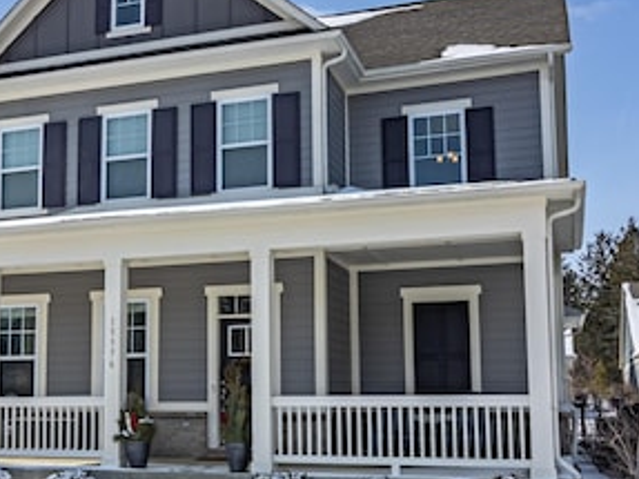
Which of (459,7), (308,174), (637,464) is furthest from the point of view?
(459,7)

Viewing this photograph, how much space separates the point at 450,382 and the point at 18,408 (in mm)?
6742

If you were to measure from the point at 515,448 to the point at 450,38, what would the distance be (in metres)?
7.20

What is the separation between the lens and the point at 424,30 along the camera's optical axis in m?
15.9

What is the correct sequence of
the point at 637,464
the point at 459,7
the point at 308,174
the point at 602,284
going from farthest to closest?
the point at 602,284 → the point at 459,7 → the point at 308,174 → the point at 637,464

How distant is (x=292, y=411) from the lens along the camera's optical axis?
10.9 m

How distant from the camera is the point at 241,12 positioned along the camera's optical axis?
14.1 meters

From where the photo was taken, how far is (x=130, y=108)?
557 inches

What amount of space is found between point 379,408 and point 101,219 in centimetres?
446

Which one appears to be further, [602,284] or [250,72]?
[602,284]

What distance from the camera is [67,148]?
46.9ft

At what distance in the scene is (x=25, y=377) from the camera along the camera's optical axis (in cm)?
1427

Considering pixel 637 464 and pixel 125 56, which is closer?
pixel 637 464

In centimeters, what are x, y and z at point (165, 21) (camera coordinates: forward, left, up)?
(1441, 259, 364)

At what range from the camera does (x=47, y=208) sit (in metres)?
14.1

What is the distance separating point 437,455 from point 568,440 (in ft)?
13.4

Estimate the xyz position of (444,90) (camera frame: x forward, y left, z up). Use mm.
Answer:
(14338, -1972, 2383)

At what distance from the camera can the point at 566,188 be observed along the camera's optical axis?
10.1 meters

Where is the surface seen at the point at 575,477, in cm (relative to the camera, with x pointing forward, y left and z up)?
(989, -291, -273)

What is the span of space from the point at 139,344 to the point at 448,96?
21.2ft

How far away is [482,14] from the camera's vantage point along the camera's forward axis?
1615 centimetres

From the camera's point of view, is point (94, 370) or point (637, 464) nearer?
point (637, 464)

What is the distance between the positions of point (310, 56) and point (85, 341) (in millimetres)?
5892
